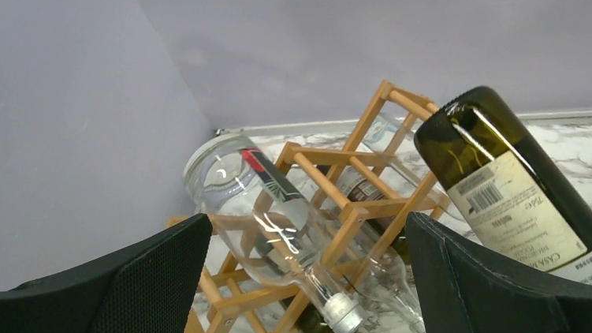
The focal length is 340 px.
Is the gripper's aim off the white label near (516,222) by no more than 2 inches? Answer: No.
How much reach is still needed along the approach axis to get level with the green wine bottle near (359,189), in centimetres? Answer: Roughly 20.9 centimetres.
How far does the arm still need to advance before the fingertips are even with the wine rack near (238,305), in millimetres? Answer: Roughly 28 millimetres.
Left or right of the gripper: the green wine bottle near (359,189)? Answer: Right.
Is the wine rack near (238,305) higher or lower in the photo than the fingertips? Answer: Lower.
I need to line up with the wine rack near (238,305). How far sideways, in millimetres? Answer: 70 millimetres left.
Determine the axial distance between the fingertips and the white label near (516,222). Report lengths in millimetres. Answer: Roughly 40 millimetres.
